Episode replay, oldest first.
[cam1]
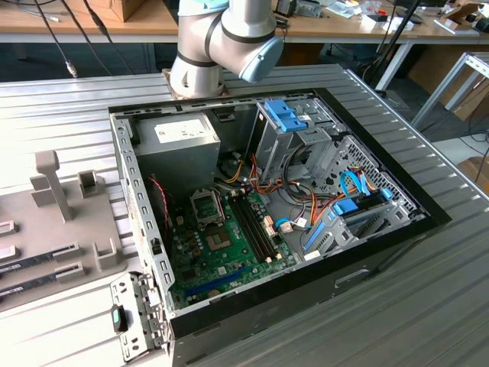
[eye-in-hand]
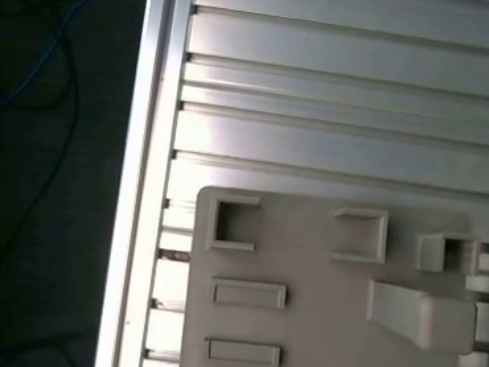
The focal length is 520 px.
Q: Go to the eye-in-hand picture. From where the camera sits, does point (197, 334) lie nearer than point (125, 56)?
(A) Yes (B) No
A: A
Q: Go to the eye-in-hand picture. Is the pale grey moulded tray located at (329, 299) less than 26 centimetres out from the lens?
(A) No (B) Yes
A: A
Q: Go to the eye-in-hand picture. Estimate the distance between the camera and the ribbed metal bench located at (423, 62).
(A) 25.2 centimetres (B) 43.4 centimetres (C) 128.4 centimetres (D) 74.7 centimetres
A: B
